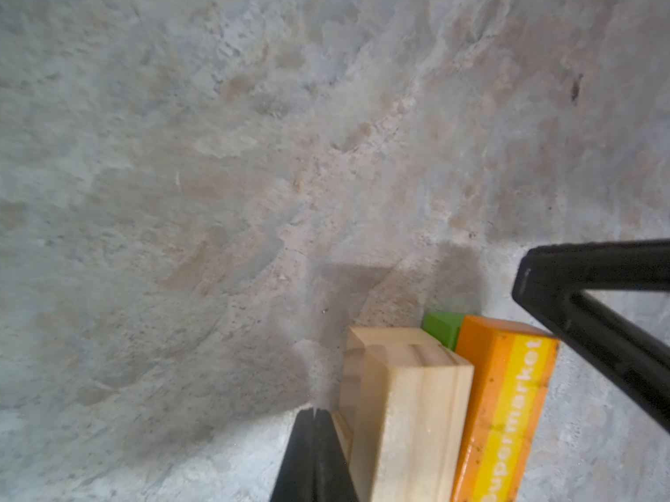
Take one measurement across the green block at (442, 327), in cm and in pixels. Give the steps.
Physical span ≈ 1.4 cm
Edge pixels: (422, 321), (458, 332)
Span in pixels = √((458 - 422)² + (332 - 321)²) = 38 px
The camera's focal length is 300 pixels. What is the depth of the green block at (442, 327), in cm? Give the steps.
Depth = focal length · physical span / span in pixels = 300 · 1.4 / 38 = 11.1 cm
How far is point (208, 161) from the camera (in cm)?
8.6
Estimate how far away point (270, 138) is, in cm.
9.0
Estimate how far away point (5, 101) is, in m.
0.071
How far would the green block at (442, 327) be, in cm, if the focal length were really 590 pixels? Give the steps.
Depth = focal length · physical span / span in pixels = 590 · 1.4 / 38 = 21.7 cm
